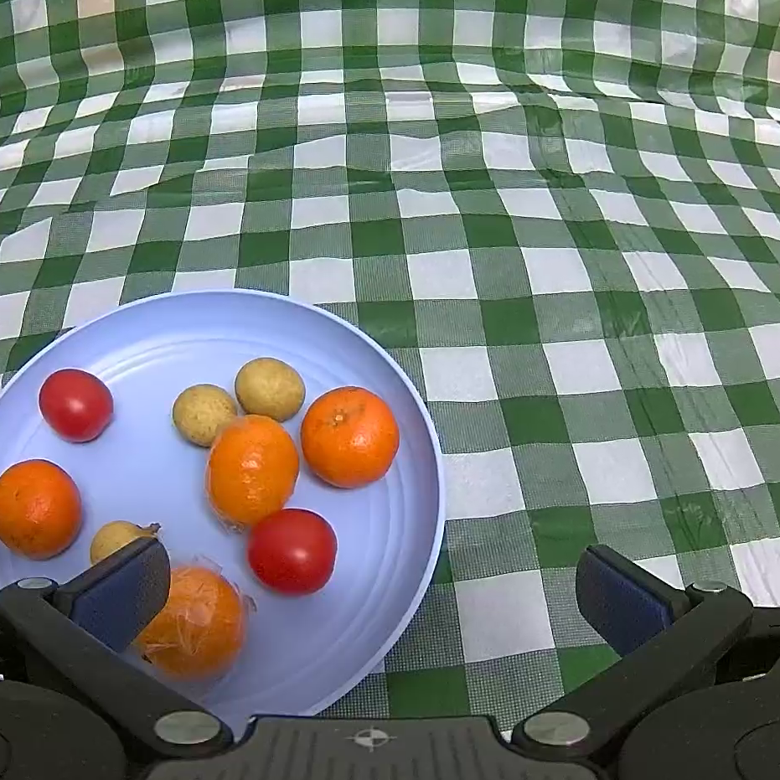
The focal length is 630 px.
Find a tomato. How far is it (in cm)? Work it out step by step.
Position in the image: (292, 546)
Opposite edges: (247, 551), (335, 551)
Span in the image = 335 - 247 = 88 px
Real span: about 3.1 cm
Depth = focal length * real span / span in the image = 630 * 3.1 / 88 = 22.2 cm
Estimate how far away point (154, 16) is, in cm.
41.3
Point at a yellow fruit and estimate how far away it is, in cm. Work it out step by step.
Position in the image: (269, 387)
Opposite edges: (235, 379), (304, 397)
Span in the image = sqrt((304 - 235)^2 + (397 - 379)^2) = 71 px
Real span: about 2.9 cm
Depth = focal length * real span / span in the image = 630 * 2.9 / 71 = 25.7 cm
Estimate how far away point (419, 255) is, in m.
0.32
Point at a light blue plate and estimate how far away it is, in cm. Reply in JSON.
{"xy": [311, 648], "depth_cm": 20.3}
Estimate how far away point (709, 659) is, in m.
0.07
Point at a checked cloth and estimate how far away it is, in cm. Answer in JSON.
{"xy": [632, 134], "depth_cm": 39.8}
